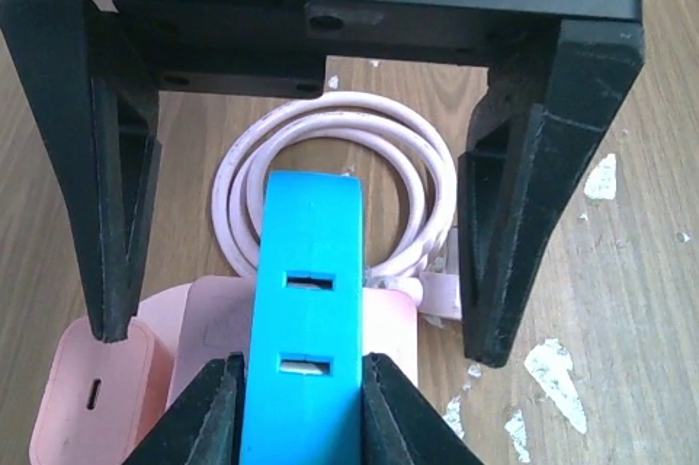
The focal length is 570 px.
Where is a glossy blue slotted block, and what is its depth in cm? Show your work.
Pixel: (301, 430)
Edges: (251, 352), (361, 353)
Size in the image = √((361 − 251)² + (353 − 352)²) = 110 px
True size ≈ 1.6 cm
Distance from the camera = focal length × true size / size in the image = 570 × 1.6 / 110 = 8.3 cm
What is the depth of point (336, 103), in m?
0.28
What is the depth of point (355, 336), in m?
0.08
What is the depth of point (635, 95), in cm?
28.3
